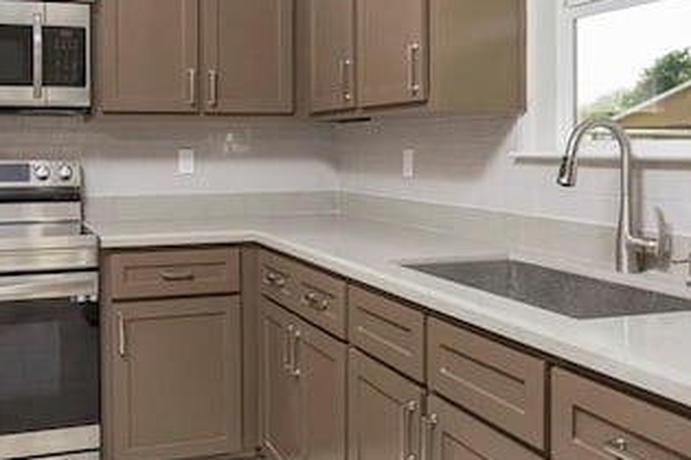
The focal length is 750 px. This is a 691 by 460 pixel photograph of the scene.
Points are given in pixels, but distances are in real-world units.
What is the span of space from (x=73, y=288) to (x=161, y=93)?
89 centimetres

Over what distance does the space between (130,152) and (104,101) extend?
432mm

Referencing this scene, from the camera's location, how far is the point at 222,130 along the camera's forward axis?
3448 mm

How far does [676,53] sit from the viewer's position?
210cm

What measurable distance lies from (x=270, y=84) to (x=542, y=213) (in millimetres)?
1338

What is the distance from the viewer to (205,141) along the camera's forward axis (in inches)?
134

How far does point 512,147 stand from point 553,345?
49.4 inches

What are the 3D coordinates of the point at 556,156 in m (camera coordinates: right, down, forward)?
(0.61, -0.23, 2.34)

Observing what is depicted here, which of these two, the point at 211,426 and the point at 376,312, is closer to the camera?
the point at 376,312

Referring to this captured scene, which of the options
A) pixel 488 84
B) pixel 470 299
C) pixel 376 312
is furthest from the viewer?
pixel 488 84

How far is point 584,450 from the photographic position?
1.38 m

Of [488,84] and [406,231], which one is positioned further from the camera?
[406,231]

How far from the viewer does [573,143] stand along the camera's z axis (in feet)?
6.37

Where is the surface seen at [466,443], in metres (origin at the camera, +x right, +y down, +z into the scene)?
(0.25, 0.45, 1.71)

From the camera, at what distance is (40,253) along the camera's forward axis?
2.52 metres

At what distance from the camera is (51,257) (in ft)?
8.34

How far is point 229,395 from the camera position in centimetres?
293

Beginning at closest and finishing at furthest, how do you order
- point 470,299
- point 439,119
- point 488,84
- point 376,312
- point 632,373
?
point 632,373 < point 470,299 < point 376,312 < point 488,84 < point 439,119

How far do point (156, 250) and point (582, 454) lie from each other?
177cm

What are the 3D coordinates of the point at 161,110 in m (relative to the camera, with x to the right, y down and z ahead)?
(-0.76, -0.49, 2.97)

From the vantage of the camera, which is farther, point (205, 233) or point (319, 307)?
point (205, 233)

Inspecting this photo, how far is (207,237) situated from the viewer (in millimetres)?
2806

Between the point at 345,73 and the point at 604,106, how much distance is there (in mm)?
946
